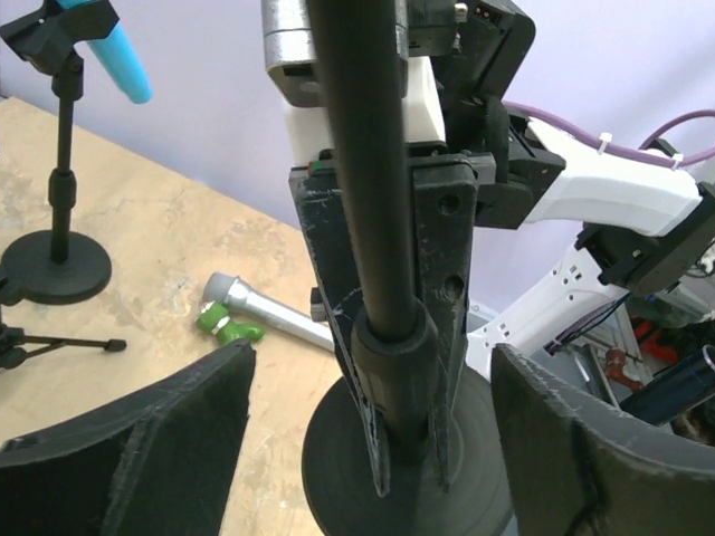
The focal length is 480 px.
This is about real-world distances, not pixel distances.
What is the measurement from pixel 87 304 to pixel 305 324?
0.863 feet

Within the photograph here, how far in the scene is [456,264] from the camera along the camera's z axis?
0.584 feet

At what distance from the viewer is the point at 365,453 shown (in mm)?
221

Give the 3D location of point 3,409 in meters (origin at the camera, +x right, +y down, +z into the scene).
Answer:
(-0.339, 0.136, 0.487)

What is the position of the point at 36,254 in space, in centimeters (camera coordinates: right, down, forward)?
(-37.6, -1.6, 59.3)

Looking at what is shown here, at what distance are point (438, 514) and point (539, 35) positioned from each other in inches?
26.12

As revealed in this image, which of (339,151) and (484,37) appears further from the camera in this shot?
(484,37)

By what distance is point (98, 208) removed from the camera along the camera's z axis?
0.700m

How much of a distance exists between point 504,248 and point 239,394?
76.6cm

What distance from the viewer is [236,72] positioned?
2.394 ft

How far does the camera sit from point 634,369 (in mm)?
974

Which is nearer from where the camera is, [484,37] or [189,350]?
[484,37]

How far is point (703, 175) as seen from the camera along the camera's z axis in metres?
0.681

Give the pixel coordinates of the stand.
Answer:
[364,168]

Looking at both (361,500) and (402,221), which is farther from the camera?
(361,500)

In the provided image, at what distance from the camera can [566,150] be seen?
33.3 centimetres

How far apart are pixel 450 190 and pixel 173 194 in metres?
0.696

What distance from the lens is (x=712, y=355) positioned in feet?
2.421
